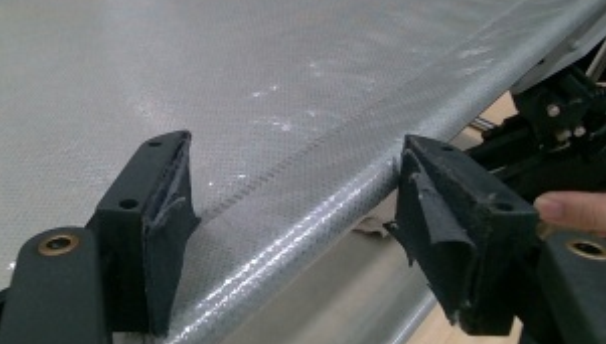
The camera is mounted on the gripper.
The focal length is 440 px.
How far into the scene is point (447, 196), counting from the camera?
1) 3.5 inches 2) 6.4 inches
1
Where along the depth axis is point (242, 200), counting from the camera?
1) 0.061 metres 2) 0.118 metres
2
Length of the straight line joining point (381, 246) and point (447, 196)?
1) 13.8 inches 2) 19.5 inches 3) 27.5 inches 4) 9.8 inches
4
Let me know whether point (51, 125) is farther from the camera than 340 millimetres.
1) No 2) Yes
1
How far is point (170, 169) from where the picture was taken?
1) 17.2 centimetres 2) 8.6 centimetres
2
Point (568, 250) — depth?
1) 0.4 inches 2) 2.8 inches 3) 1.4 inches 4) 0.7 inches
2
